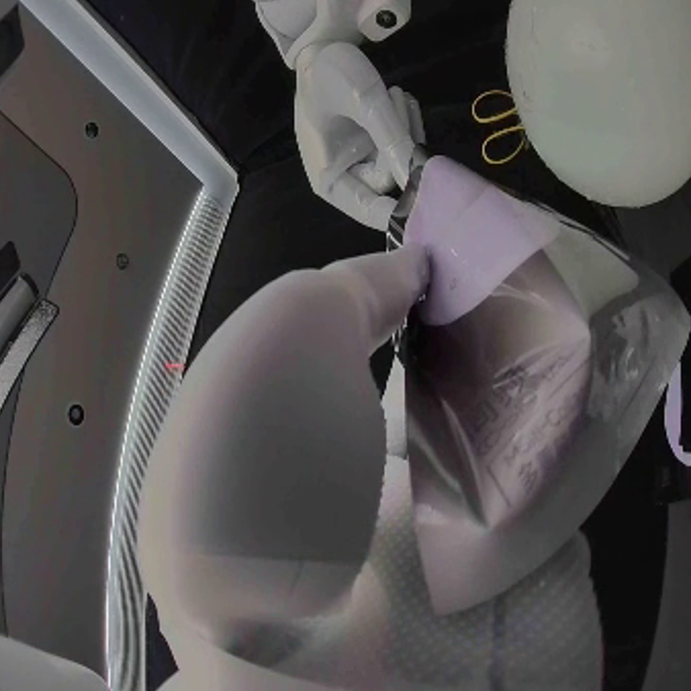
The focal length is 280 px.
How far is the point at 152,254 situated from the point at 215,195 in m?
0.462

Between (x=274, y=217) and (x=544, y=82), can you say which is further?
(x=274, y=217)

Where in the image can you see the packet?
(540, 373)

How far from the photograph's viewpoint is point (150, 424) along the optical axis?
1080mm

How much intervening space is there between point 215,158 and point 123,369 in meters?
1.024

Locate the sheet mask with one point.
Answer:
[461,232]

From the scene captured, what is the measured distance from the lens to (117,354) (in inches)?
39.33

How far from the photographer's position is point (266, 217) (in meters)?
1.217

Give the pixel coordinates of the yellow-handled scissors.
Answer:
(501, 133)

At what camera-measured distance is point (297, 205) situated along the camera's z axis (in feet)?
3.675

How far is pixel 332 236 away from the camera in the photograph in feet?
3.151

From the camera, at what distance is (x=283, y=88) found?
1056mm

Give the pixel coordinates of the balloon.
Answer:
[614,21]

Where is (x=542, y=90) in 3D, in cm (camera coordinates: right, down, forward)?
(12.1, -12.3, 11.5)

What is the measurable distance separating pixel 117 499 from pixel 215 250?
111.6 centimetres

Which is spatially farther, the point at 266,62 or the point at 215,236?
the point at 215,236

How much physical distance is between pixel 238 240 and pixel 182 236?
300 millimetres

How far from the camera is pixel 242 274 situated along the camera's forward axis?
1.180 m

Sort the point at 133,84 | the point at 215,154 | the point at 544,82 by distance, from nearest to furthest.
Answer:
1. the point at 544,82
2. the point at 133,84
3. the point at 215,154

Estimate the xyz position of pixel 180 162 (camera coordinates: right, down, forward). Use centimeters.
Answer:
(-87.3, -76.1, 118.7)

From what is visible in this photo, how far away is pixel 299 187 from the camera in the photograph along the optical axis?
1.155 m
